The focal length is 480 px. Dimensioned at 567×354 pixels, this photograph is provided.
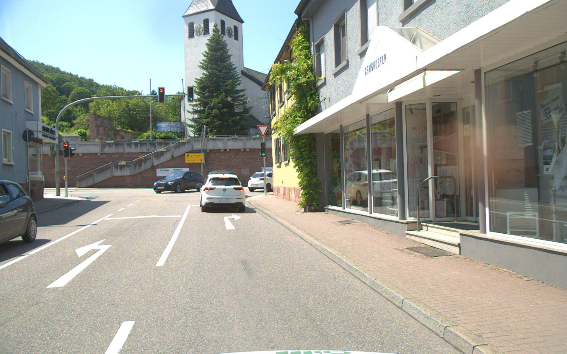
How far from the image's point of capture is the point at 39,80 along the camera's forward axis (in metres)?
25.9

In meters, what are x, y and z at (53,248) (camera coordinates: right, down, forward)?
(-4.92, 1.49, 10.01)

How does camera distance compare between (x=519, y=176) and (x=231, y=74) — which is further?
(x=231, y=74)

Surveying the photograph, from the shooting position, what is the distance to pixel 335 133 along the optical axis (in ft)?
54.6

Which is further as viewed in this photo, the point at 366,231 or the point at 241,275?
the point at 366,231

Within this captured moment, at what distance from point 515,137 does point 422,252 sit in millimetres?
2336

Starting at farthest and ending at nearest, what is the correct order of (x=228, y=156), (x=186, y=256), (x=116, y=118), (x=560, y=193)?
1. (x=116, y=118)
2. (x=228, y=156)
3. (x=186, y=256)
4. (x=560, y=193)

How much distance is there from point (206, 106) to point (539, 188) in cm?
5421

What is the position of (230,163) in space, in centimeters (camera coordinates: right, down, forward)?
(-649, -112, 5368)

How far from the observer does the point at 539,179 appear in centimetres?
767

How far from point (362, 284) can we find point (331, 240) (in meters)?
3.47

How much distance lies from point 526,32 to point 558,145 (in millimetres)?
1660

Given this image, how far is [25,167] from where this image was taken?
940 inches

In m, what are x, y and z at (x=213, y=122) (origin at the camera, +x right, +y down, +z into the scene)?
(-9.33, -6.14, 59.22)

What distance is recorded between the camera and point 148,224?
46.4ft

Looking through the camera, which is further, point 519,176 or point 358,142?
point 358,142

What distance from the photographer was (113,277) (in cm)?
705

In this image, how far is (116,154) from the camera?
178 ft

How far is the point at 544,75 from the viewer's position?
721cm

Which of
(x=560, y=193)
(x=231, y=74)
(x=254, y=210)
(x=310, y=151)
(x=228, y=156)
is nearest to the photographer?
(x=560, y=193)

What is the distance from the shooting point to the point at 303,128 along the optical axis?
49.6ft

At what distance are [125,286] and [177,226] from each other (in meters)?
7.21

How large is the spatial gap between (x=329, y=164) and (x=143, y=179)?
130 ft
